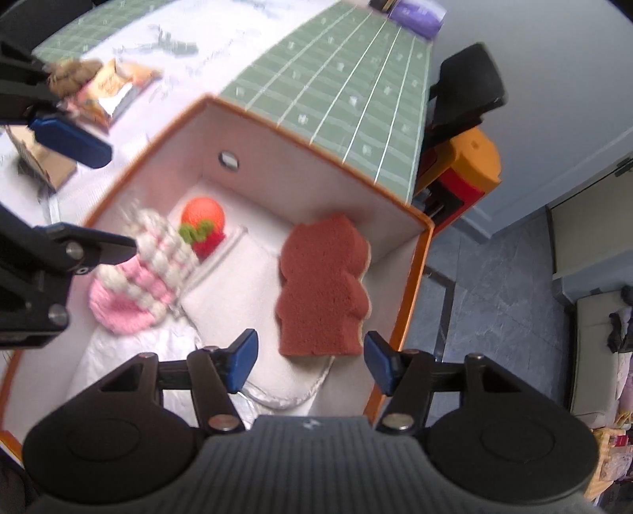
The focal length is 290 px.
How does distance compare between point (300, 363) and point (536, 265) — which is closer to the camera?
point (300, 363)

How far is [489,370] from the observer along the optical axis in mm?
76

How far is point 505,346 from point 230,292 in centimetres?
166.2

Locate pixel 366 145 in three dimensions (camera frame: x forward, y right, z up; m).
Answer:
(0.392, 0.076, 0.171)

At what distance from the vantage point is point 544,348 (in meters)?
1.503

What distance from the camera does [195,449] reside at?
0.046m

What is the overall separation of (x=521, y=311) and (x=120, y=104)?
203.0 cm

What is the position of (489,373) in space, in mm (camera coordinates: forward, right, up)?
(76, 55, -33)

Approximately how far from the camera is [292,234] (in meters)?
0.276

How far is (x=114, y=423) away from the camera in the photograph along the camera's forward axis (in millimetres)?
46

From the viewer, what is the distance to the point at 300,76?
0.407 metres

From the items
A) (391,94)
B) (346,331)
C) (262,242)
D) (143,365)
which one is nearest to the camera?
(143,365)

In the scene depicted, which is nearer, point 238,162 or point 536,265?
point 238,162

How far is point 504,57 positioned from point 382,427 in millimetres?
1135

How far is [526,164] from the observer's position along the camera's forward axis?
3.195ft

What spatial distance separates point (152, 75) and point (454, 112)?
52.2 centimetres

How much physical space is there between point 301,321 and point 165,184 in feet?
0.548

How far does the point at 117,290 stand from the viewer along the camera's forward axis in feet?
0.579

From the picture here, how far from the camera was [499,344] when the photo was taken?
1.361 meters

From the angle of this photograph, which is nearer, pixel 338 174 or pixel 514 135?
pixel 338 174

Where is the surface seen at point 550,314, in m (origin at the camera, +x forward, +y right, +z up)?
(1.626, 1.729, -0.356)

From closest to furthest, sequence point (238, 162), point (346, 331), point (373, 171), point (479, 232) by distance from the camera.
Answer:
1. point (346, 331)
2. point (238, 162)
3. point (373, 171)
4. point (479, 232)

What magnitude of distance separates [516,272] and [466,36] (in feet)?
4.822
